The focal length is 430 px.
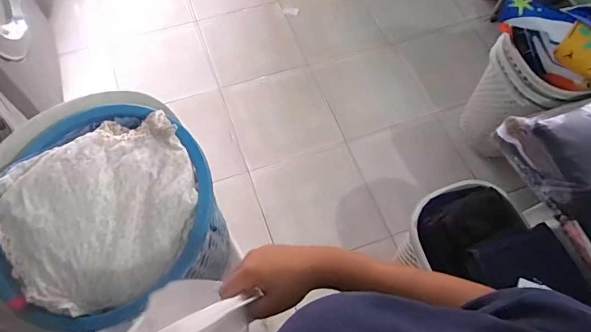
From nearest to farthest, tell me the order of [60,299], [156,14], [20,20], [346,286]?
[346,286]
[60,299]
[20,20]
[156,14]

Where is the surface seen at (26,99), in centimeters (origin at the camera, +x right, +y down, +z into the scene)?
(-83.8, -20.8, 130.3)

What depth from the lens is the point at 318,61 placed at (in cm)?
184.1

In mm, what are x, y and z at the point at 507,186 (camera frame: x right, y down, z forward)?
(710, 65, 1471)

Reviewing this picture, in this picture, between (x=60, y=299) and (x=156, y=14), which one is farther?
(x=156, y=14)

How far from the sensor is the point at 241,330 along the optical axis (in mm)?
468

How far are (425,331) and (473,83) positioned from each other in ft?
5.005

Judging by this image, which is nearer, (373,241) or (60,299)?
(60,299)

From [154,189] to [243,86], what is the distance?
1071 millimetres

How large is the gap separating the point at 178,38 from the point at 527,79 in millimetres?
1315

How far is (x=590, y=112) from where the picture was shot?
102.5 centimetres

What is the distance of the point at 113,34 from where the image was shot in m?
1.768

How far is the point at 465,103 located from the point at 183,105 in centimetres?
107.0

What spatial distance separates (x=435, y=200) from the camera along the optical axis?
109.9cm

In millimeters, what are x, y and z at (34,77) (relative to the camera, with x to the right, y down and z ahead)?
(-908, -309, 1449)

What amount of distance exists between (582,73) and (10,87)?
1.583 metres

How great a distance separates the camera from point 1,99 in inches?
43.34

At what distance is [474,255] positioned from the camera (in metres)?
0.951

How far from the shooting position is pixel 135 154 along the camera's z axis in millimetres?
719

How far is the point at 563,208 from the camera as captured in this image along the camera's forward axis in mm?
997

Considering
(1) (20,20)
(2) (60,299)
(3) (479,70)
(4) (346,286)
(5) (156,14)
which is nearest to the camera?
(4) (346,286)

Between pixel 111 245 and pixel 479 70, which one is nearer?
pixel 111 245

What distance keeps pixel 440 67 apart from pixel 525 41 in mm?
522
